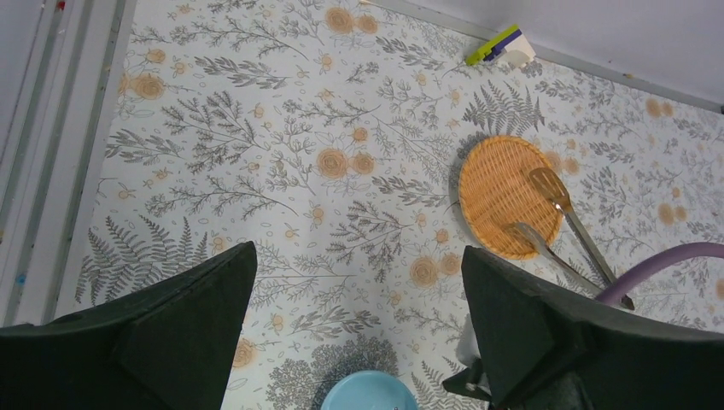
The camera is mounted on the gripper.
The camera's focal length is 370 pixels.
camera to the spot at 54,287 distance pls Approx. 14.0 in.
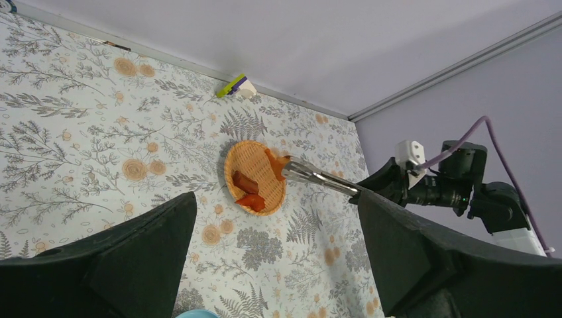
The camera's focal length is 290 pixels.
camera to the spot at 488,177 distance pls Approx. 33.7 in.
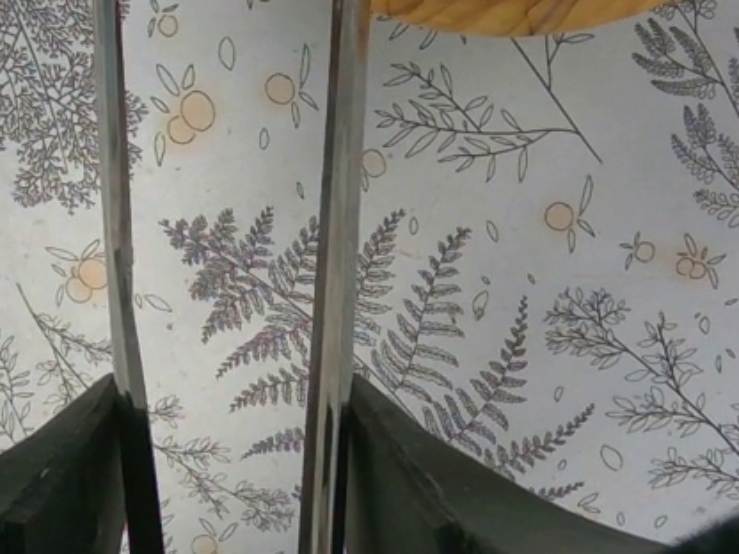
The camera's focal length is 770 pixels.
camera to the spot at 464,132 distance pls Approx. 8.8 in.
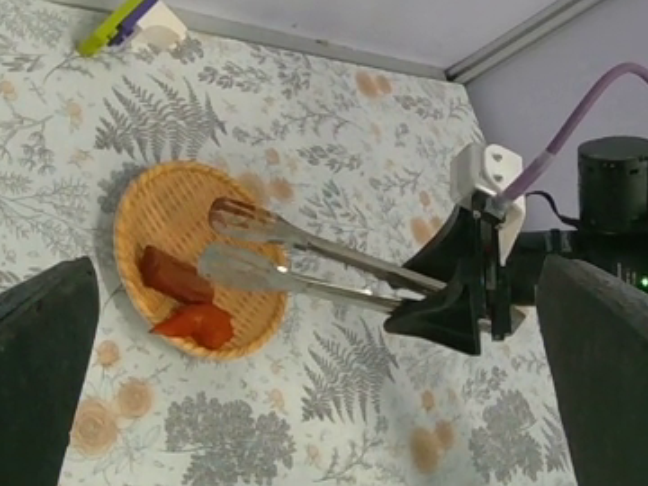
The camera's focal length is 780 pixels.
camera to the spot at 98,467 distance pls Approx. 22.0 in.
